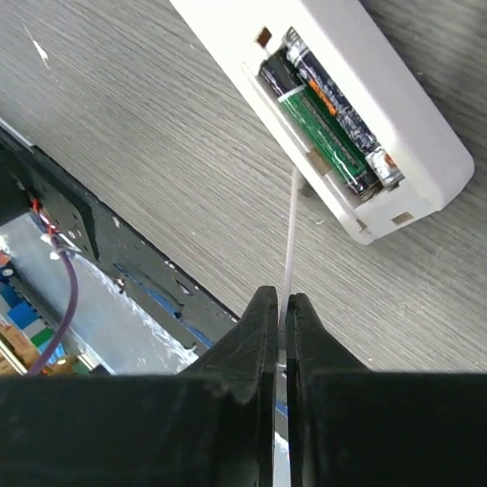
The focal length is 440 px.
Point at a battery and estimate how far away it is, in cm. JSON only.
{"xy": [314, 75], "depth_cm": 10.6}
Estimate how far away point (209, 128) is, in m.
0.18
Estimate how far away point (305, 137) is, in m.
0.12
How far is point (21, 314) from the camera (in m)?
0.72
